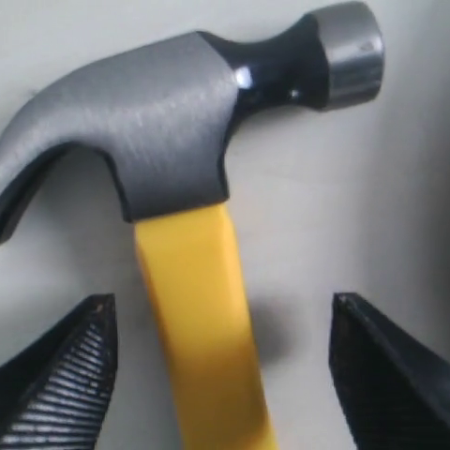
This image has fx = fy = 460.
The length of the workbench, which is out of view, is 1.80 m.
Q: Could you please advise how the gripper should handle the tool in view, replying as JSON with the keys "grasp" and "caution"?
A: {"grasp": "Close the fingers firmly around the handle, just below the head.", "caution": "The metal head may be heavy, so lift slowly and watch for tilting or slipping."}
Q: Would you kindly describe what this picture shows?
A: A claw hammer with a dark metal head and a yellow handle lies on a pale grey surface, with two black gripper fingers at the lower edges of the view.
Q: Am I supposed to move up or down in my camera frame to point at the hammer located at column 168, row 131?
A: up
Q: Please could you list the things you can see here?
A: Hammer, two black gripper fingers, pale surface
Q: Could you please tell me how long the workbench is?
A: 1.80 m
